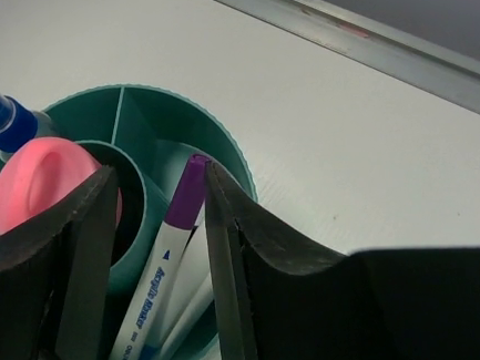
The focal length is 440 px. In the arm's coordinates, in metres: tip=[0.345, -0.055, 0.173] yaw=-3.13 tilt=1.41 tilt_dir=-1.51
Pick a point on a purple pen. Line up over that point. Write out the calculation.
Purple pen: pixel (179, 222)
Spot straight below the gripper: (182, 204)
Error right in the picture ≈ -0.002 m
Error up in the picture ≈ -0.006 m
Picture right, in the arm's axes = (cos(yaw), sin(yaw)) = (cos(-3.13), sin(-3.13)) = (-1.000, -0.012)
Picture up, in the arm's axes = (-sin(yaw), cos(yaw)) = (0.012, -1.000)
Move = error right · picture right + error up · picture up = -0.002 · (-1.000, -0.012) + (-0.006) · (0.012, -1.000) = (0.002, 0.006) m
New position = tip + move = (0.345, -0.055) + (0.002, 0.006) = (0.347, -0.049) m
Length of the move = √(0.002² + 0.006²) = 0.006 m
Lined up already (within 0.02 m)? 0.006 < 0.02, so yes
